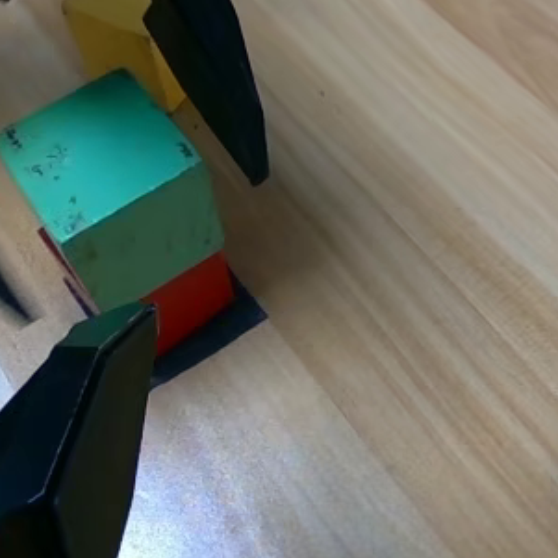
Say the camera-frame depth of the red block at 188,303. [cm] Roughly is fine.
23

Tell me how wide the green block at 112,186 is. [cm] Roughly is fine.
4

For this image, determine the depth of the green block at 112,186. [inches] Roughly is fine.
7

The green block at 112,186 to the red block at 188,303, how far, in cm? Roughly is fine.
6

